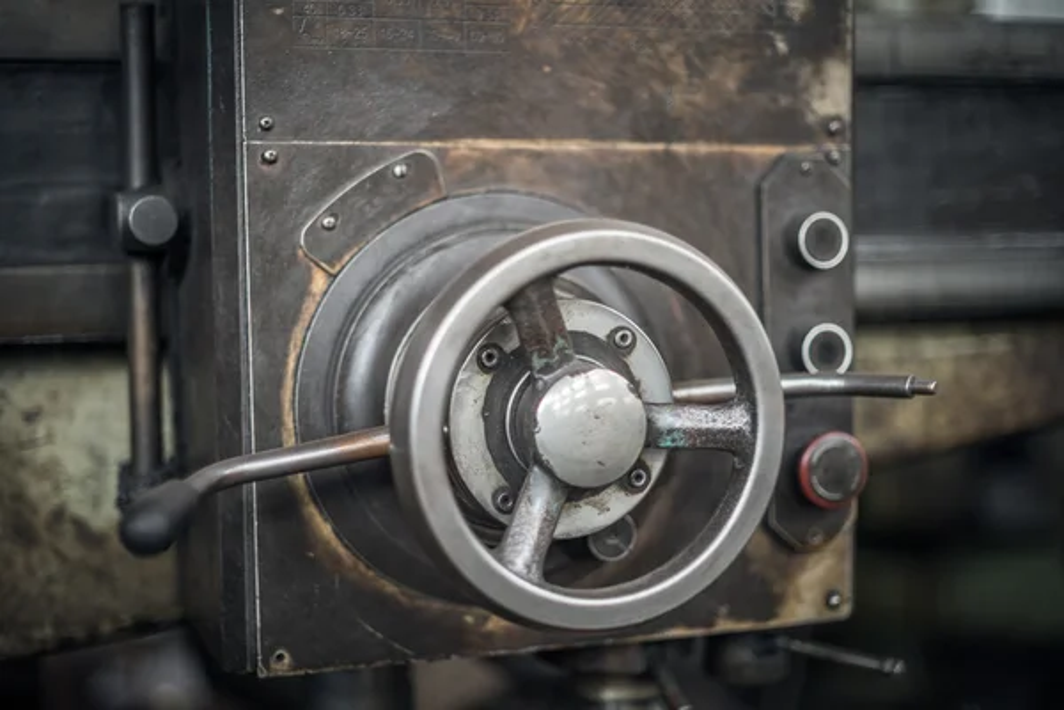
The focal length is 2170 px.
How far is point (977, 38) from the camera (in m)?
1.51
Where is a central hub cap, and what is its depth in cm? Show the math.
Pixel: (591, 428)
Endpoints: (571, 483), (609, 370)
Apparent size = sqrt((609 - 571)**2 + (483 - 370)**2) = 119 px
Real size ~ 6.0 cm
Depth = focal length * real size / apparent size = 2170 * 6.0 / 119 = 109.4 cm
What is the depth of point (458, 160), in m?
1.21
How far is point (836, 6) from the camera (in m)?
1.29
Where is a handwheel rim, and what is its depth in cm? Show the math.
Pixel: (449, 355)
Endpoints: (566, 625), (591, 220)
Apparent size = sqrt((591 - 566)**2 + (625 - 220)**2) = 406 px
Real size ~ 20.1 cm
Depth = focal length * real size / apparent size = 2170 * 20.1 / 406 = 107.4 cm
